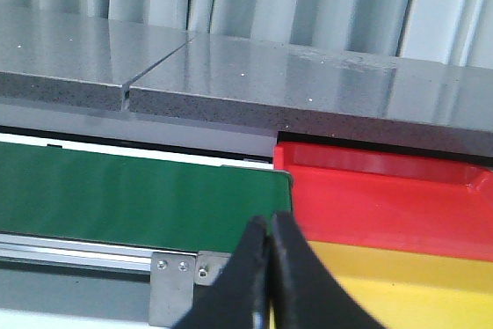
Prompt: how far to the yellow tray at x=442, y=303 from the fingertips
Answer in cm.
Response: 35.3 cm

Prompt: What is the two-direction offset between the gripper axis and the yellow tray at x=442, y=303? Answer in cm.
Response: right 15.8 cm, down 22.1 cm

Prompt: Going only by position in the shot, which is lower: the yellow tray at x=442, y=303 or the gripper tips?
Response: the yellow tray at x=442, y=303

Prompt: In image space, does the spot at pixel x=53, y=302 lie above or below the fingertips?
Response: below

